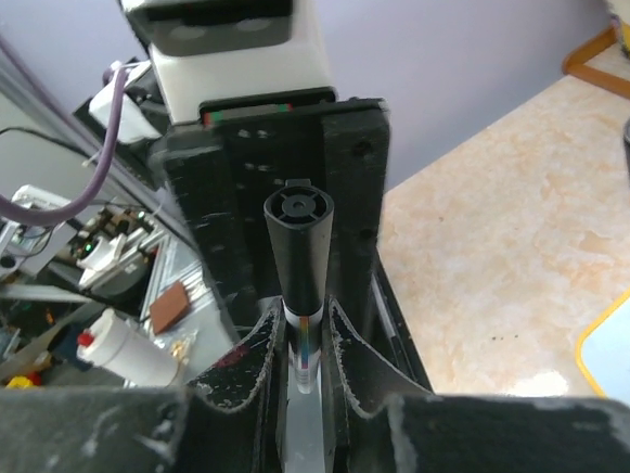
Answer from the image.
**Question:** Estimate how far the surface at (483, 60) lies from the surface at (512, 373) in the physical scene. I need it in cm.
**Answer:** 51.8

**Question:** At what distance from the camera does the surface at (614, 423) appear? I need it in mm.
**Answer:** 32

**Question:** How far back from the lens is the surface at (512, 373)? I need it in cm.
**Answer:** 44.7

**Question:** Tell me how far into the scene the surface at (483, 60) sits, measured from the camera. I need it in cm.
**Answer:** 71.0

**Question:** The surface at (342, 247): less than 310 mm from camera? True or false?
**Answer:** true

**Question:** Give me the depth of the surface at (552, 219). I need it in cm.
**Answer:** 54.3

